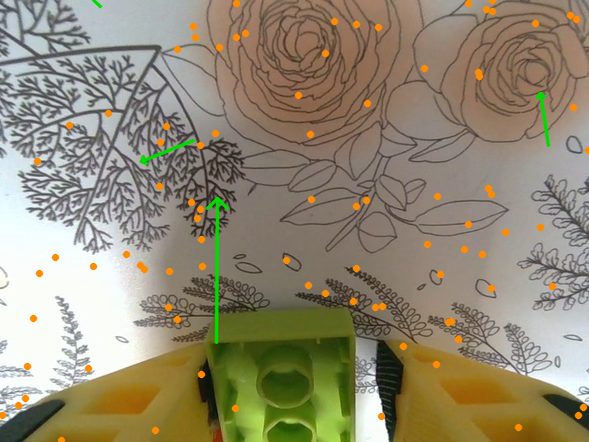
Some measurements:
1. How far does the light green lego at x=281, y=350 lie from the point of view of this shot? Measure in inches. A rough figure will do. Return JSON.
{"value_in": 3}
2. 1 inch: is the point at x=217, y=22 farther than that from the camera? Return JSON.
{"value": true}
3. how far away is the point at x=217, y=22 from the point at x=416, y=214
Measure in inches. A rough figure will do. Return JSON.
{"value_in": 2}
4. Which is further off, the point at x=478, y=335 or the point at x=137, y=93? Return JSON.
{"value": "point at x=478, y=335"}
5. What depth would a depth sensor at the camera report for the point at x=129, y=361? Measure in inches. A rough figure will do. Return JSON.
{"value_in": 4}
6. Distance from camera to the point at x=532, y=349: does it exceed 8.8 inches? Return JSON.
{"value": false}
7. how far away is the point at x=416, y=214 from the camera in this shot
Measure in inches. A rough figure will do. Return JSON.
{"value_in": 3}
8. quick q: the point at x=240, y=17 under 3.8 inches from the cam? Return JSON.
{"value": true}
